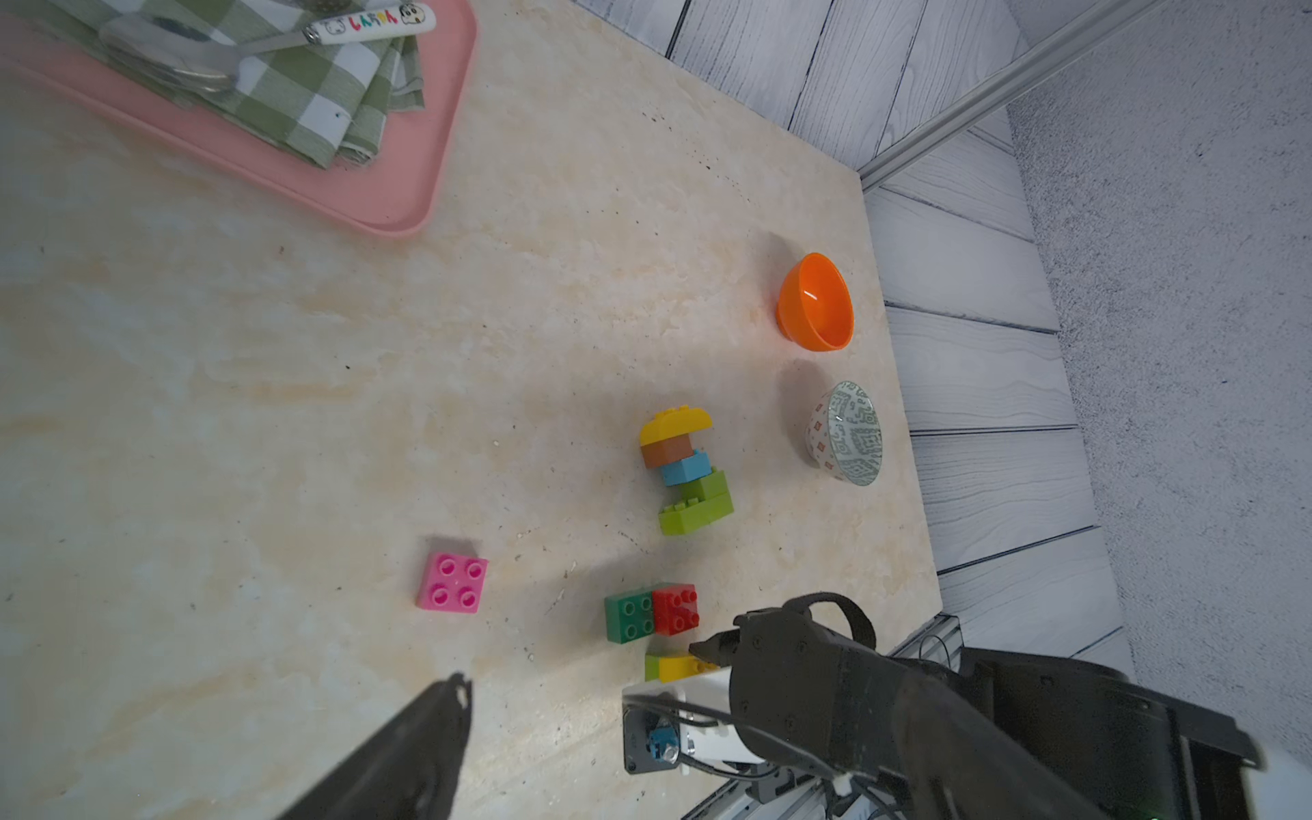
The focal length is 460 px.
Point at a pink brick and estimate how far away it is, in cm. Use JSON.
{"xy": [453, 582], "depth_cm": 28.0}
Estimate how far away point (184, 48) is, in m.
0.233
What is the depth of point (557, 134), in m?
0.400
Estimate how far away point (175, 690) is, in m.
0.215
